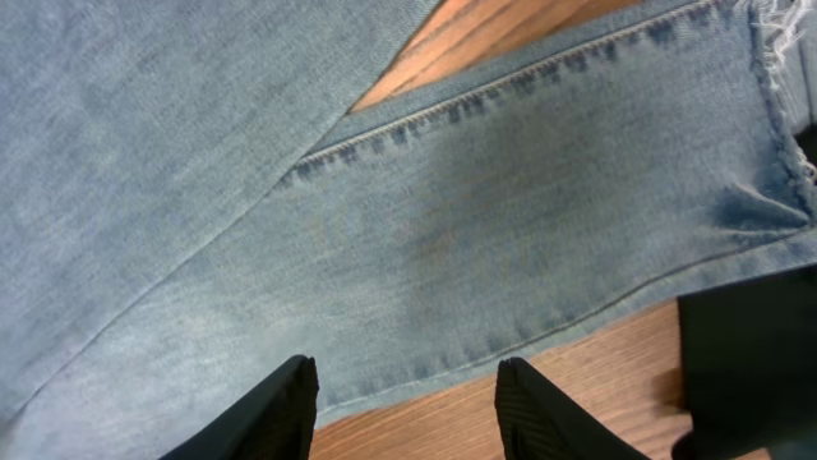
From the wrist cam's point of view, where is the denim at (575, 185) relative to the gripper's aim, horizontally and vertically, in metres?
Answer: Slide 0.082m to the right and 0.007m up.
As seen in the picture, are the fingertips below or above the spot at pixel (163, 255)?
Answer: The fingertips appear below the spot at pixel (163, 255) in the picture.
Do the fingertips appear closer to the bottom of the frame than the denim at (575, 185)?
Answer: Yes.
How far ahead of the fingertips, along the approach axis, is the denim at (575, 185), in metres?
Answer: 0.120m more.
